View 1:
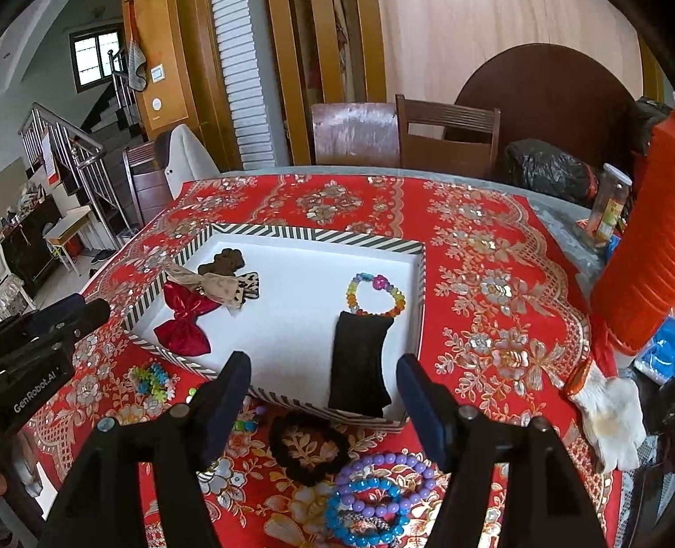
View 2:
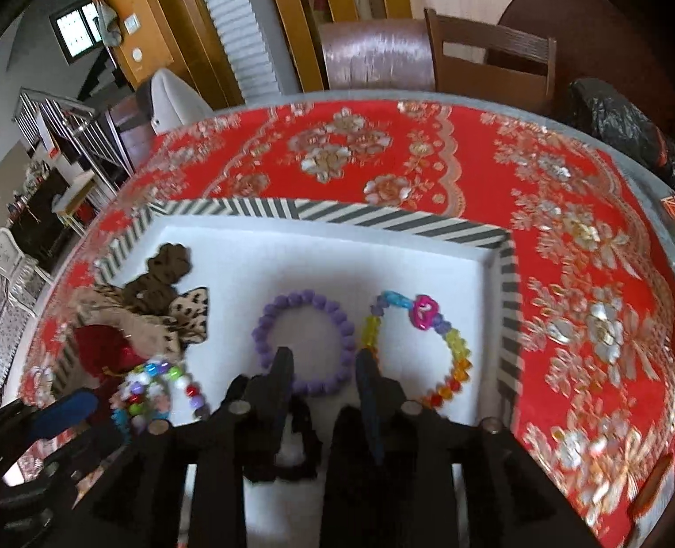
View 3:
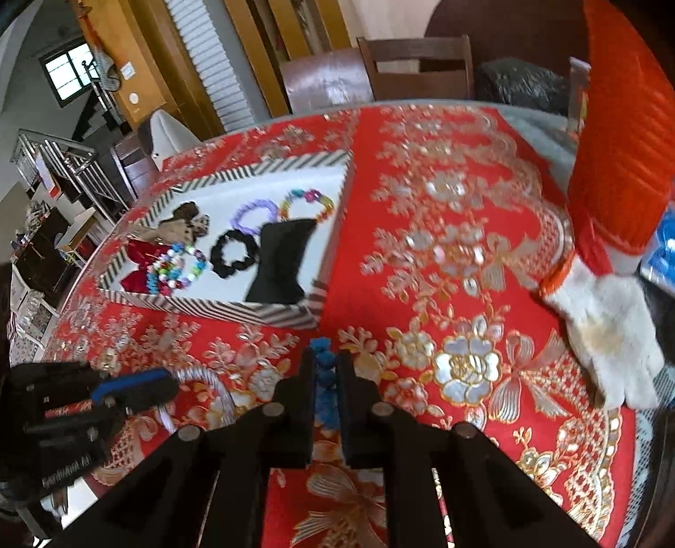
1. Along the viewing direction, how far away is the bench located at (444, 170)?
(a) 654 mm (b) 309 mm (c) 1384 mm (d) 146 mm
b
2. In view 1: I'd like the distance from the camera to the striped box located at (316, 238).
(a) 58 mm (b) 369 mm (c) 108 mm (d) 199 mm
b
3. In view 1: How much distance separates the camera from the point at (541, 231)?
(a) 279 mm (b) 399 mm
b
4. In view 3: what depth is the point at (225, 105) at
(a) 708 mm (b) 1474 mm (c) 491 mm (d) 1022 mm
d
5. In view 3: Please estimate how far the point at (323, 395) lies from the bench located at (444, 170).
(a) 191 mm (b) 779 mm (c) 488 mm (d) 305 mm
d
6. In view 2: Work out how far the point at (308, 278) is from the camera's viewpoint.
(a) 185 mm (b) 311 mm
a
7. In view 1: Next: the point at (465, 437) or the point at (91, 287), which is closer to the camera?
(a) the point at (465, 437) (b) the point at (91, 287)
a
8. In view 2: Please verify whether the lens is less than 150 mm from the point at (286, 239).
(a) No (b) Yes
a
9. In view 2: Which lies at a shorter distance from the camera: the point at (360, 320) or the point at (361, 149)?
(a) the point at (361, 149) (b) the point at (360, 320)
b
